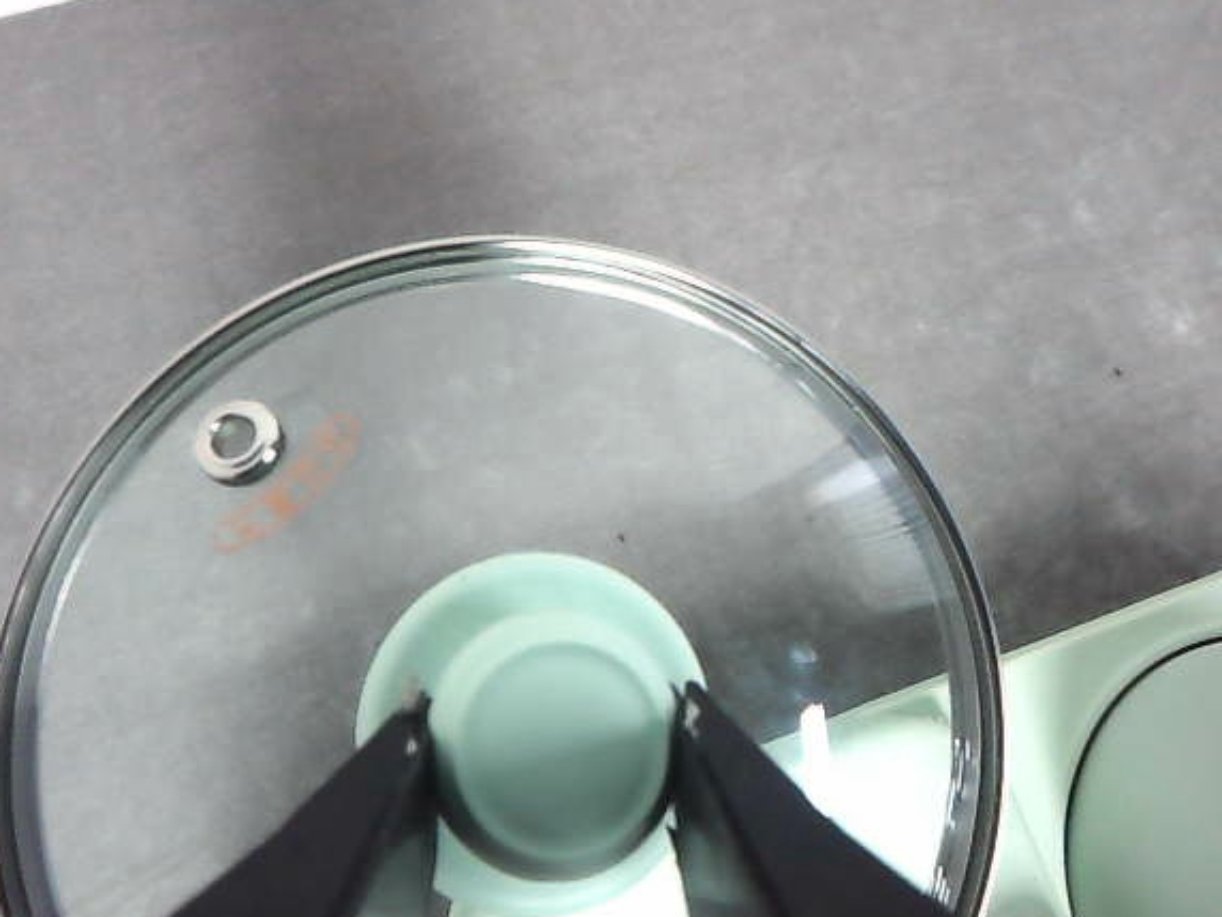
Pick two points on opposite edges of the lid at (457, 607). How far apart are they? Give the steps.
Actual span ~ 14.9 cm
Edges: (9, 617), (981, 596)
Apparent span = sqrt((981 - 9)**2 + (617 - 596)**2) = 972 px
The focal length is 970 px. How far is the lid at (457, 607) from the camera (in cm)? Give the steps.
Depth = focal length * actual span / apparent span = 970 * 14.9 / 972 = 14.9 cm
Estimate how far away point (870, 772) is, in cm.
24.6
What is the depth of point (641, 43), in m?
0.426
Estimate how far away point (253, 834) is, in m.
0.282
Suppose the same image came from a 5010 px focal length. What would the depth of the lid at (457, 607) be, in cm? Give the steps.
Depth = focal length * actual span / apparent span = 5010 * 14.9 / 972 = 76.8 cm
